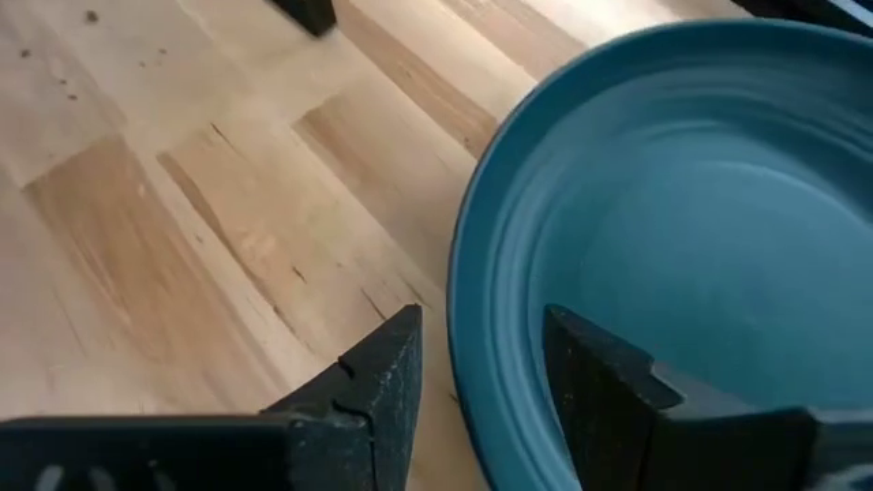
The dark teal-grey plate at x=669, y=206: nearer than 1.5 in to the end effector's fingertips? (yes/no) no
